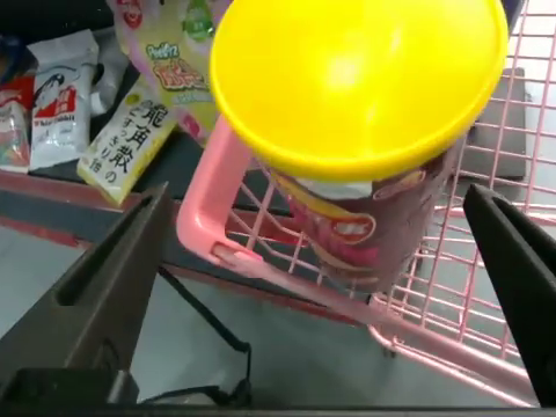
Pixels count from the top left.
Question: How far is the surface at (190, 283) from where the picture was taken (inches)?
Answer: 41.3 inches

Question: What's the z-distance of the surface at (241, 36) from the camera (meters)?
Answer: 0.093 meters

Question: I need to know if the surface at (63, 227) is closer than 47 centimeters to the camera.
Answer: no

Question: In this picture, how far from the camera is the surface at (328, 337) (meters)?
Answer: 0.865 meters

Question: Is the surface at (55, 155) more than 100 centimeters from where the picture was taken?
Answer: no

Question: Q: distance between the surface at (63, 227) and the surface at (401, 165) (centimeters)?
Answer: 127.9 centimeters

